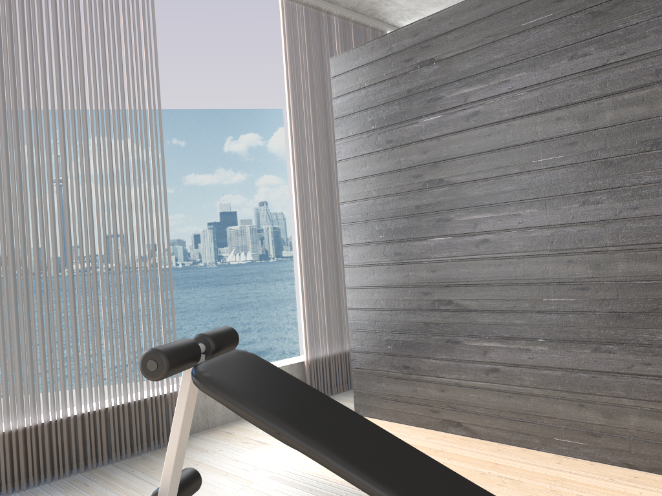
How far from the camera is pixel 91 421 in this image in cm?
278

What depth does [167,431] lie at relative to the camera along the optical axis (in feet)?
10.3

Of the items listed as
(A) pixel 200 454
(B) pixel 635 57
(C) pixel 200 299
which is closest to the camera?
(B) pixel 635 57

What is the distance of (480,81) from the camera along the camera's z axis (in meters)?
2.74

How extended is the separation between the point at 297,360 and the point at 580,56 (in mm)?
2513

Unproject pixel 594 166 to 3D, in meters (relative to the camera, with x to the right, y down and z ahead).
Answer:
(1.09, -0.34, 2.38)

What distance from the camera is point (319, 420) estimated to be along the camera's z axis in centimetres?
148

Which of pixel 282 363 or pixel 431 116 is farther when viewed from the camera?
pixel 282 363

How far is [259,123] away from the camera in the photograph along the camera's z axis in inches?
1291

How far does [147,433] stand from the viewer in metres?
3.06

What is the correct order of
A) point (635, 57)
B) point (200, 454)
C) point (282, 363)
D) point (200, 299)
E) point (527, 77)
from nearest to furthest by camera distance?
point (635, 57) → point (527, 77) → point (200, 454) → point (282, 363) → point (200, 299)

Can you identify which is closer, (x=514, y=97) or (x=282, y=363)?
(x=514, y=97)

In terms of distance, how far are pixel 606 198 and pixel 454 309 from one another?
899mm

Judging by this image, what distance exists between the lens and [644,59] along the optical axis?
223cm

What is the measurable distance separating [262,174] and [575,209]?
31.0 metres

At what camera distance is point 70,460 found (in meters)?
2.74

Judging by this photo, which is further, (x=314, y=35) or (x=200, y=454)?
(x=314, y=35)

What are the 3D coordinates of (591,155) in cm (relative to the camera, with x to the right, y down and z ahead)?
(108, -39, 239)

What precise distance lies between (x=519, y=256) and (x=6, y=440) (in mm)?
2434

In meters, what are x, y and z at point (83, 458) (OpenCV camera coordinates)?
(-1.19, 1.01, 2.74)

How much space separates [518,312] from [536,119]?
0.87 m

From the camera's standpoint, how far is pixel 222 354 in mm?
1622

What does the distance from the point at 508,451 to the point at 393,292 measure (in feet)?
3.25
